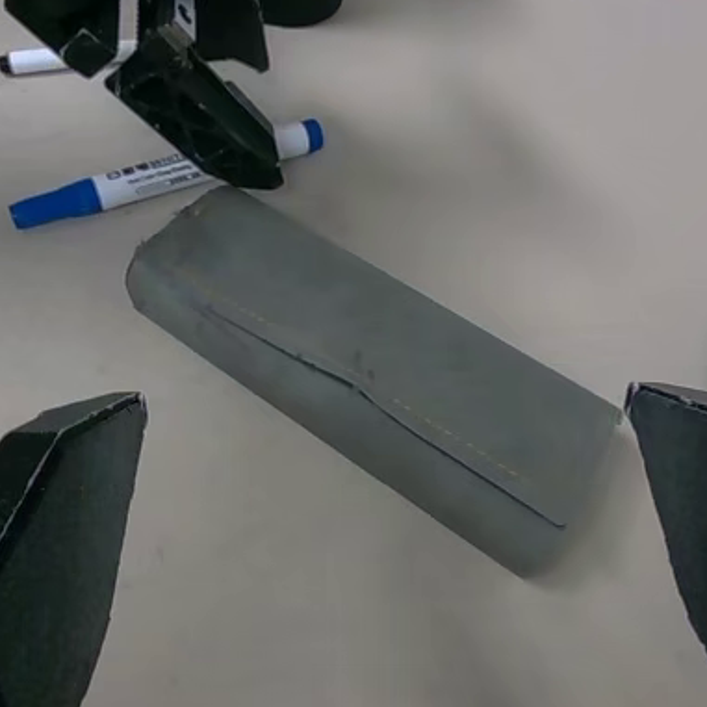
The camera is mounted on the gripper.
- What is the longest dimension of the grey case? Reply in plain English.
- I'd guess 15.8 cm.
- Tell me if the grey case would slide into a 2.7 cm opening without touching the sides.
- nope
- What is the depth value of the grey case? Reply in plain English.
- Roughly 21.1 cm from the viewpoint.
